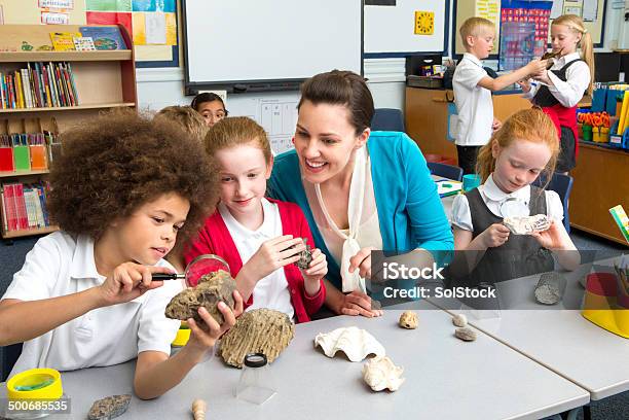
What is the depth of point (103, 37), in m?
4.71
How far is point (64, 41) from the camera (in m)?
4.56
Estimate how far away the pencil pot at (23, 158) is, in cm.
458.2
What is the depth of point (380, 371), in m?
1.27
